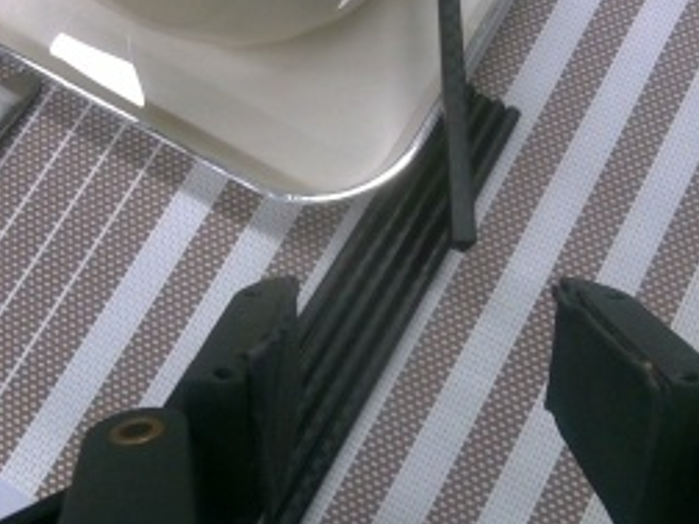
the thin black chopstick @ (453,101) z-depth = 15.0cm
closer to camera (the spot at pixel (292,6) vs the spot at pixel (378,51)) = The spot at pixel (292,6)
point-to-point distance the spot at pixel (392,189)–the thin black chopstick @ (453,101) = 2.9cm
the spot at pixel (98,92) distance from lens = 16.9cm
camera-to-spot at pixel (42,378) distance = 16.3cm
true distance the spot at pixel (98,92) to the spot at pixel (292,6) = 6.3cm
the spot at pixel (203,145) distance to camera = 17.1cm
